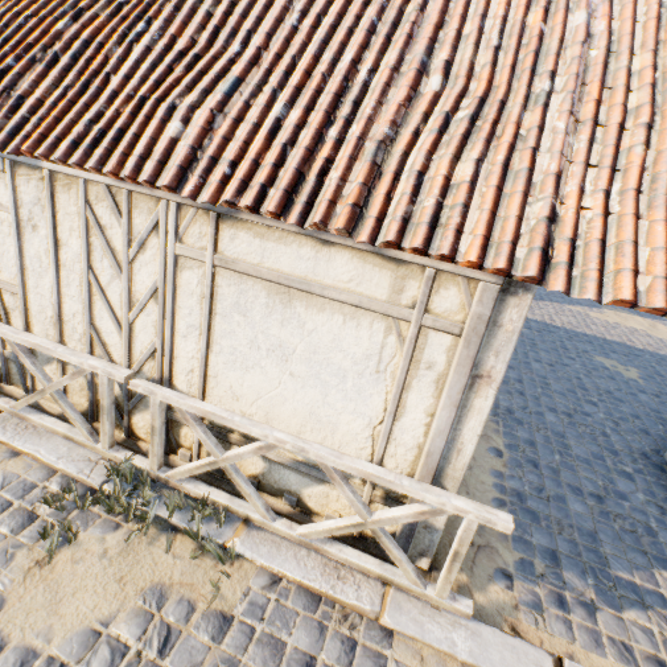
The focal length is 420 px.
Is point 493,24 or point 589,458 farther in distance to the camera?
point 589,458

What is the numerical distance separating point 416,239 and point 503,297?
0.76 m

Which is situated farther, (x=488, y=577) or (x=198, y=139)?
(x=488, y=577)

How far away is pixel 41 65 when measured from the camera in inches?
162

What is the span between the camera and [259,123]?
11.6 ft

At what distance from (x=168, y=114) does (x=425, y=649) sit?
4983 mm

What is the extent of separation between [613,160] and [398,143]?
1.57 m

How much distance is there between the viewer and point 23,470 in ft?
14.0

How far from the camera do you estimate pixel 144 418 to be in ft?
15.0

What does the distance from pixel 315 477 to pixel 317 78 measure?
3.64 m

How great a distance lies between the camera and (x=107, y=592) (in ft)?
11.3

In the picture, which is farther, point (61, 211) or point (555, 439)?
point (555, 439)

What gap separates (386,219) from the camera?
3066 mm

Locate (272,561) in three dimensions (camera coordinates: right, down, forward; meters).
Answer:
(-0.54, 2.01, 3.86)

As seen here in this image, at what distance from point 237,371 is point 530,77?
11.8 ft

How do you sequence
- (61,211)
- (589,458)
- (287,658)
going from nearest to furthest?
(287,658) < (61,211) < (589,458)

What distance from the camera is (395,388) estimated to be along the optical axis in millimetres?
3468

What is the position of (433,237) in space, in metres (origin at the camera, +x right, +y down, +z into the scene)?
(0.71, -0.68, 2.95)

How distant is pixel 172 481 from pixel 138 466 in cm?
41

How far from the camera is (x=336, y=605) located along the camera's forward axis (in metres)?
3.69

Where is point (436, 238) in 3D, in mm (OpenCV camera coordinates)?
(722, -672, 2938)

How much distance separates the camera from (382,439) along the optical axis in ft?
12.1

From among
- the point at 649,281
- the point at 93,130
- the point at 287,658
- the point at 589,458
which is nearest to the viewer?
the point at 649,281
